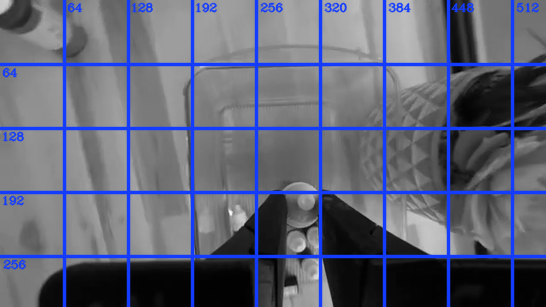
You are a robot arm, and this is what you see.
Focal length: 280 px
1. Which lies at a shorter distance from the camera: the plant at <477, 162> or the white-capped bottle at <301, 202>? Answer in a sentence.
Between the plant at <477, 162> and the white-capped bottle at <301, 202>, the one more in the foreground is the white-capped bottle.
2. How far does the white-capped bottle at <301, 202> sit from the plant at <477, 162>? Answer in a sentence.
The straight-line distance between the plant at <477, 162> and the white-capped bottle at <301, 202> is 12.5 cm.
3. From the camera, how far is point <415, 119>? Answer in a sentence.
Along the camera's viewing axis, point <415, 119> is 20.5 cm out.
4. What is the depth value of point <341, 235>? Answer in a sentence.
The z-distance from the camera to point <341, 235> is 7.3 cm.
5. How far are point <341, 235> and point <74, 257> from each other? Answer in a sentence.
Between point <341, 235> and point <74, 257>, the distance is 31.1 cm.
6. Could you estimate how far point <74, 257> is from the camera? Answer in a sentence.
Along the camera's viewing axis, point <74, 257> is 27.5 cm out.
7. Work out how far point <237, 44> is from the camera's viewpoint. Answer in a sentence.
In camera coordinates, point <237, 44> has a depth of 28.4 cm.
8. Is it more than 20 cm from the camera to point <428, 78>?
Yes.
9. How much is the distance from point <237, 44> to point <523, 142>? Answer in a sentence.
Measured point to point, point <237, 44> and point <523, 142> are 24.5 cm apart.
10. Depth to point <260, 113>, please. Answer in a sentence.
The range from the camera to point <260, 113> is 29.1 cm.
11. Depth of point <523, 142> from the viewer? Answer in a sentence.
Looking through the camera, point <523, 142> is about 14.8 cm away.
